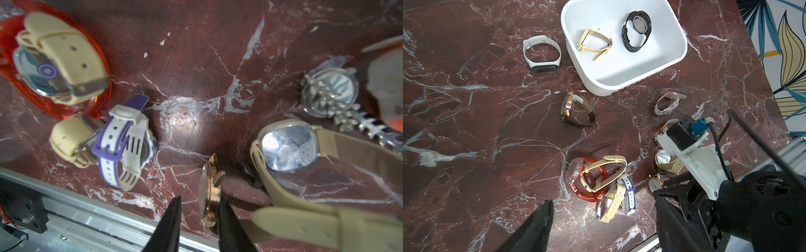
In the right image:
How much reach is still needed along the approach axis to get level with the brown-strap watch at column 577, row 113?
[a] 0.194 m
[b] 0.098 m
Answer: a
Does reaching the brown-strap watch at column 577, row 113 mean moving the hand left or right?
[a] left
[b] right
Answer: a
